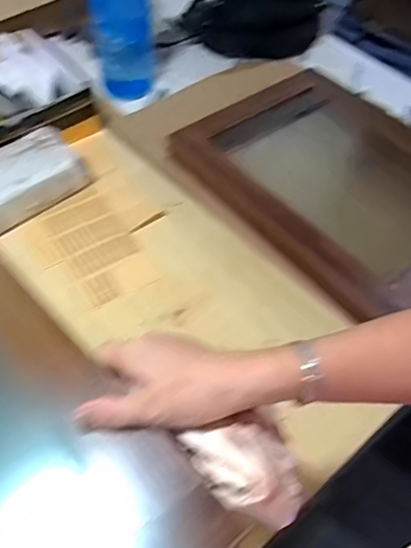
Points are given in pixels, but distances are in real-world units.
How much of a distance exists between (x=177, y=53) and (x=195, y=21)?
0.090 metres

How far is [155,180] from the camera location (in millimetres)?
880

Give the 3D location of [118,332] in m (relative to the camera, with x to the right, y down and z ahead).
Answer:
(-0.118, 0.079, 0.690)

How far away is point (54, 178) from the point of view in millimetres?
780

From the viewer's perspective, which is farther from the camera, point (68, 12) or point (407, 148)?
point (68, 12)

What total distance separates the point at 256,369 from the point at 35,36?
84.8cm

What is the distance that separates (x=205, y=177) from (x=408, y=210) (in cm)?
34.3

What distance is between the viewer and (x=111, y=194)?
822 mm

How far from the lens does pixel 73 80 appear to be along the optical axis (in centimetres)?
91.9

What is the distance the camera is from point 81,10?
1126 millimetres

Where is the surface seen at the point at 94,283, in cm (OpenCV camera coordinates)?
(-15.9, 1.4, 73.2)

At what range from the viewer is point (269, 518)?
0.349 metres

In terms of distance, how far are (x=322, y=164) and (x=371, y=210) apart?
0.124 metres

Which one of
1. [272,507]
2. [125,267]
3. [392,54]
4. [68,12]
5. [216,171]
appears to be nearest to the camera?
[272,507]

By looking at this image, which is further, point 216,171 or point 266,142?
point 266,142

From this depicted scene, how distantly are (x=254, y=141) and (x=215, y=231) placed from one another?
0.280 meters

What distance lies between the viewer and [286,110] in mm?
981

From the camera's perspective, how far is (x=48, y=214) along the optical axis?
2.532 ft

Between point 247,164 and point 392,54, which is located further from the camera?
point 392,54

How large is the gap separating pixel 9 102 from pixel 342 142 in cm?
58.7

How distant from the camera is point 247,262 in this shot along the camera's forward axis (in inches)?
30.89

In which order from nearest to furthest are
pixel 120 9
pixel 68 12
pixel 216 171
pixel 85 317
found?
pixel 85 317
pixel 216 171
pixel 120 9
pixel 68 12

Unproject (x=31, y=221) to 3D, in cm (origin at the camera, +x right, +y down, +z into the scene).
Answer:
(-25.6, -7.7, 75.7)
